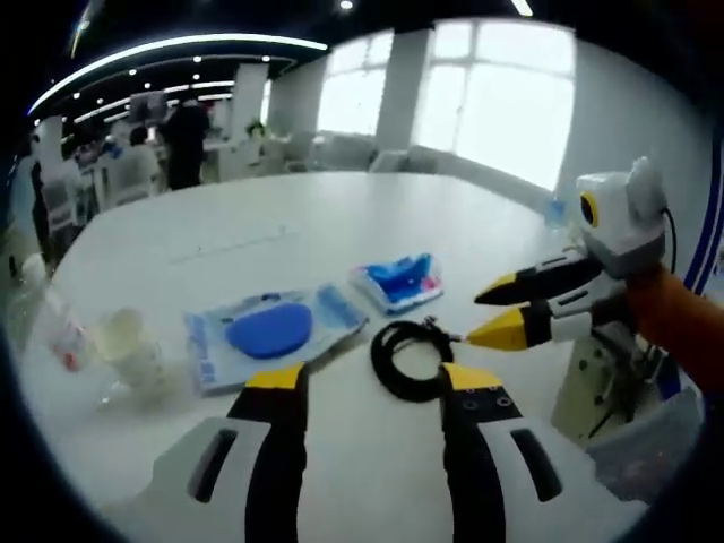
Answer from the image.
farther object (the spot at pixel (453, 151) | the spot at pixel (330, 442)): The spot at pixel (453, 151)
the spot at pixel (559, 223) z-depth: 106.0 cm
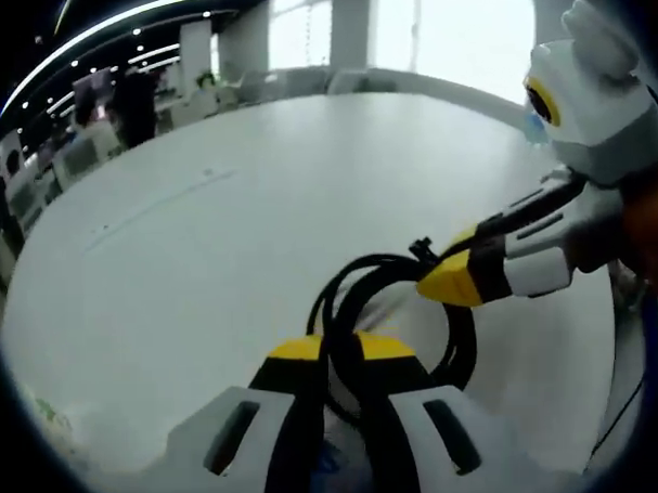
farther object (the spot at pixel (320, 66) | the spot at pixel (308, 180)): The spot at pixel (320, 66)
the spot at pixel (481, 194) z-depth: 28.0 cm
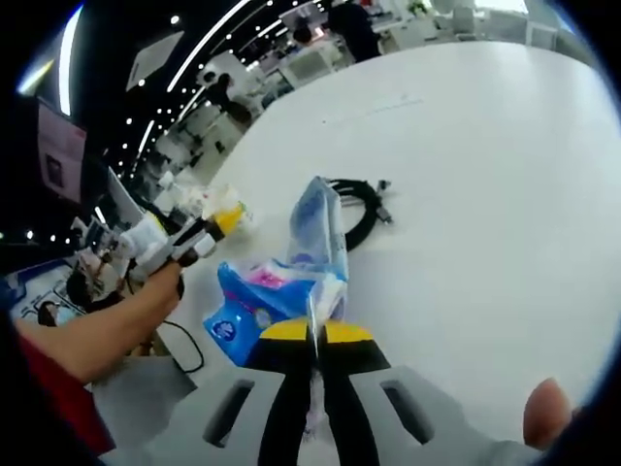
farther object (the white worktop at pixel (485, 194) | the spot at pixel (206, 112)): The spot at pixel (206, 112)
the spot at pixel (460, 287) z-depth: 13.8 cm
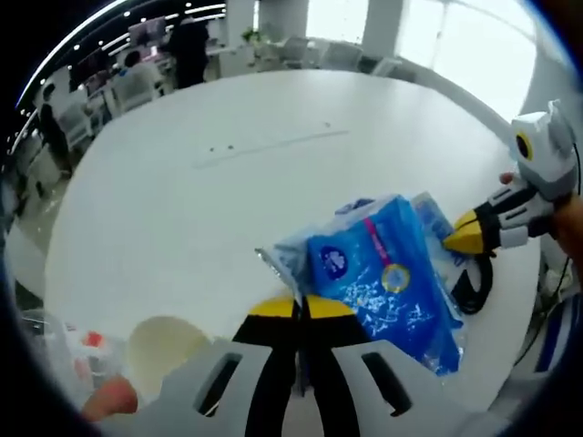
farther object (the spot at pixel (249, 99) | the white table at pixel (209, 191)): The spot at pixel (249, 99)
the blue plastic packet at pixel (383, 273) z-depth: 11.5 cm
